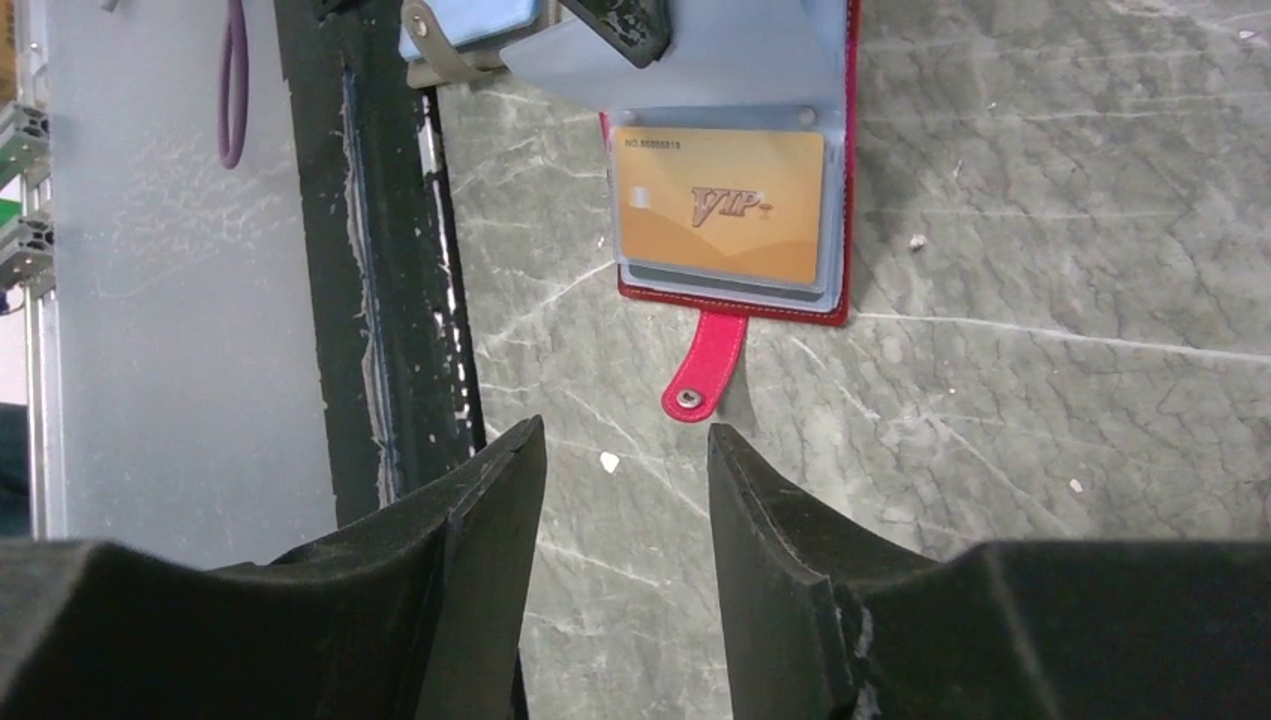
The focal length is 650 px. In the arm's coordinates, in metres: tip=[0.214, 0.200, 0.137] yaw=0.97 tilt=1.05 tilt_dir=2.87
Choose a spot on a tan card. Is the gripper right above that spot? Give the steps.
Tan card: pixel (717, 188)
Where the gripper would land: (792, 429)
Error right in the image ~ -0.017 m
Error up in the image ~ 0.092 m
Image right, in the arm's axes = (cos(yaw), sin(yaw)) = (cos(0.97), sin(0.97)) = (0.565, 0.825)
Image up, in the arm's axes = (-sin(yaw), cos(yaw)) = (-0.825, 0.565)
Move = error right * image right + error up * image up = -0.017 * (0.565, 0.825) + 0.092 * (-0.825, 0.565) = (-0.086, 0.038) m
New position = tip + move = (0.214, 0.200) + (-0.086, 0.038) = (0.128, 0.238) m
Distance to move = sqrt((-0.086)**2 + 0.038**2) = 0.094 m
Lined up (within 0.02 m)? 0.094 >= 0.02, so no
